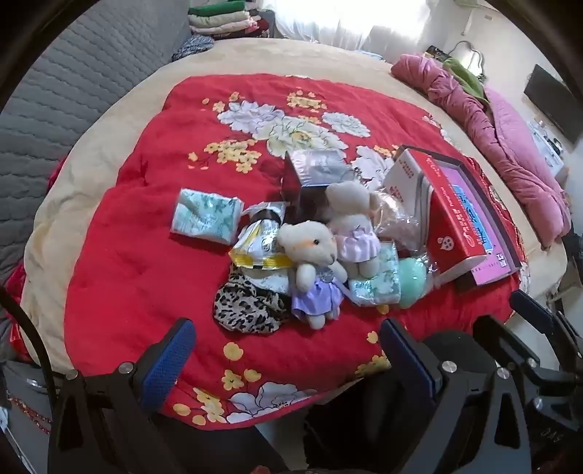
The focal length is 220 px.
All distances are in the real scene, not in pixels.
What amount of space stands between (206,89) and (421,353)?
2.080 ft

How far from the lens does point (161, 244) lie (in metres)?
0.24

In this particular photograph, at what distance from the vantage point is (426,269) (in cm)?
22.7

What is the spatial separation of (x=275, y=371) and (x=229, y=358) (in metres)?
0.05

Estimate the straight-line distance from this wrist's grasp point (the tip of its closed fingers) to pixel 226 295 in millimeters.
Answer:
100

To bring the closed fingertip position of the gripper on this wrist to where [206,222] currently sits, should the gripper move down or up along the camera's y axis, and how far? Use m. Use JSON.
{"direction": "up", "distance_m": 0.070}

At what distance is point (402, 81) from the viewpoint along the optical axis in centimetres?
85.3

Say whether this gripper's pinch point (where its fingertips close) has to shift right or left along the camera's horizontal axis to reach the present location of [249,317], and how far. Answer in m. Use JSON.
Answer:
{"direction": "left", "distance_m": 0.035}

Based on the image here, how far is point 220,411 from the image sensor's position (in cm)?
18.8

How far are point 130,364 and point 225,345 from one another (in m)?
0.13

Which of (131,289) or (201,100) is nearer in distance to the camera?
(131,289)

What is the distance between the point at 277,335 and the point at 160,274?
0.472 feet

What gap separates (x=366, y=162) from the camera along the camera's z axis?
35.8cm

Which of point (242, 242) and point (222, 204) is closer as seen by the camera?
point (242, 242)

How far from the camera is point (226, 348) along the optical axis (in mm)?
191

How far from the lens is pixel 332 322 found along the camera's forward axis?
0.23 meters

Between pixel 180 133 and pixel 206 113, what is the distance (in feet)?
0.32

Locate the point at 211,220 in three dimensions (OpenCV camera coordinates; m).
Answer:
(-0.087, -0.038, 0.236)

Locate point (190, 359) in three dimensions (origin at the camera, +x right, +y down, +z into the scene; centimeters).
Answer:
(-9.5, 10.0, 18.4)

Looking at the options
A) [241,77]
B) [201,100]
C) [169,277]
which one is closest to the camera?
[169,277]

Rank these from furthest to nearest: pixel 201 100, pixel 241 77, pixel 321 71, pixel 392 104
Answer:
pixel 321 71 > pixel 392 104 > pixel 241 77 > pixel 201 100

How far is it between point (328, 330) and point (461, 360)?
183 mm

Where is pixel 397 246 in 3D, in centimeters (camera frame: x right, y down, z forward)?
(13.2, -1.1, 25.0)

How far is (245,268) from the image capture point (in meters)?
0.22

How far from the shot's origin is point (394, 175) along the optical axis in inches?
11.53

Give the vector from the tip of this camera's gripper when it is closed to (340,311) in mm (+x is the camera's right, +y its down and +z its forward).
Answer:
(55, 26, 102)

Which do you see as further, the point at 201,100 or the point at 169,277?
the point at 201,100
